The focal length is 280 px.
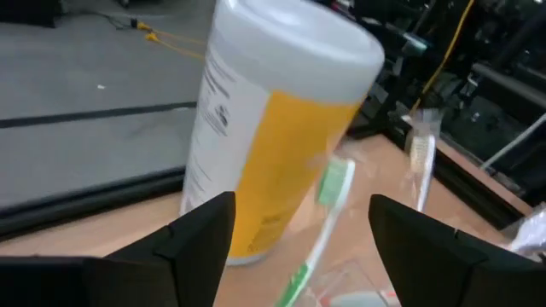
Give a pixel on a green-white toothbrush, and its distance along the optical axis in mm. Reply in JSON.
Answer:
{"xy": [327, 228], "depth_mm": 166}

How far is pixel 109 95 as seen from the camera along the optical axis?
1.728m

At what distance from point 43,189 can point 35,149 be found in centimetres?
26.1

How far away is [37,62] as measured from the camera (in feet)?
5.695

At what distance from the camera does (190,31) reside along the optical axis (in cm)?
287.0

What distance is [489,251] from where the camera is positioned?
0.063 m

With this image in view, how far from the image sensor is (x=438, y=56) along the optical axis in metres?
1.933

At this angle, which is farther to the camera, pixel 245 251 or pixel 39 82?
pixel 39 82

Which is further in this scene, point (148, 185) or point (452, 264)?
point (148, 185)

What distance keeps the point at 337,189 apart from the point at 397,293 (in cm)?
7.7

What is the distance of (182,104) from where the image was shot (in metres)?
1.916

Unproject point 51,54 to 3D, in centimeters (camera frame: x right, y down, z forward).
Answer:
(-151.6, -69.2, 184.7)

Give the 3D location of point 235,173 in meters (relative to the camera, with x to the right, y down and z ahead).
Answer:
(-0.027, 0.011, 0.185)

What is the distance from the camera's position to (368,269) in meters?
0.309

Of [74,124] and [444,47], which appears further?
[444,47]

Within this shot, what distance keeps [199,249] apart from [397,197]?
0.415 metres

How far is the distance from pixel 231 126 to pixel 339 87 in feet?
0.217

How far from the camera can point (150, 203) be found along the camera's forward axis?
28.0 centimetres
